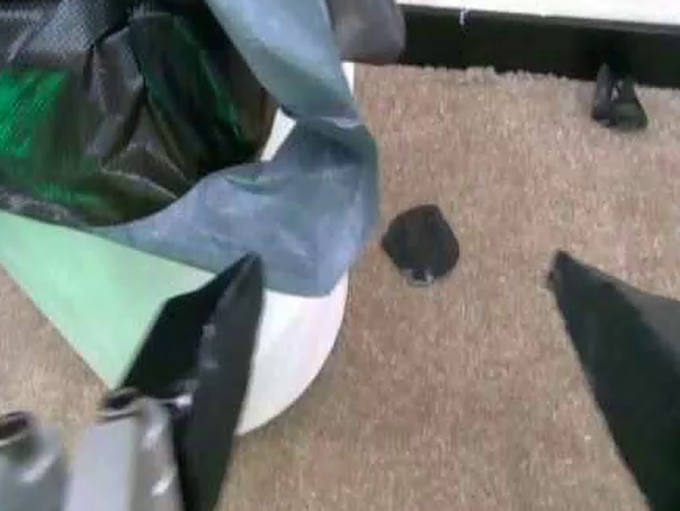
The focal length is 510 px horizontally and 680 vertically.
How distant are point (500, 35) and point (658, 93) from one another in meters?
0.173

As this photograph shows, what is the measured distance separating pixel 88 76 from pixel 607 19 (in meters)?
0.501

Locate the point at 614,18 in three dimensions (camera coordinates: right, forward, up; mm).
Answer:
(273, 501, 176)

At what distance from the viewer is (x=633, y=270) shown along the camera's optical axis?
1.400ft

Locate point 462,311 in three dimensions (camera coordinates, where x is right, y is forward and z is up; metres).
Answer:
(0.101, 0.418, -0.034)

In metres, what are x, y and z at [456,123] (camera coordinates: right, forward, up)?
(0.119, 0.521, 0.101)

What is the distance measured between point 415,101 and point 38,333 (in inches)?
15.41

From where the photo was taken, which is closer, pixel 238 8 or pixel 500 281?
pixel 238 8

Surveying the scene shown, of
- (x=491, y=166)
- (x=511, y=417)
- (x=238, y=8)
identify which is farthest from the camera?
(x=491, y=166)

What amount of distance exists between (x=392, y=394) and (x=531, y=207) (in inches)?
7.57

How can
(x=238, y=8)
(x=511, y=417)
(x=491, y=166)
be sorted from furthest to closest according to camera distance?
(x=491, y=166) → (x=511, y=417) → (x=238, y=8)

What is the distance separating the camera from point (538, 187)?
0.476 metres

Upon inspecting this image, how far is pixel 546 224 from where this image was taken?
0.454m

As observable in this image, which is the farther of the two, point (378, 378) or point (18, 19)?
point (378, 378)

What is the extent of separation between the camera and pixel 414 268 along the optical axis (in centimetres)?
43.7

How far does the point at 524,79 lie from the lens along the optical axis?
1.784 ft

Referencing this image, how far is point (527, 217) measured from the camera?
459 millimetres

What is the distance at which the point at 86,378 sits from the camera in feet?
1.351

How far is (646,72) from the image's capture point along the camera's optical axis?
52.2cm

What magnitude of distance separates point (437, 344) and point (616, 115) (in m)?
0.269

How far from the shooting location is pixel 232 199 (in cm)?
16.4

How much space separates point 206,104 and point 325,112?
5.4cm
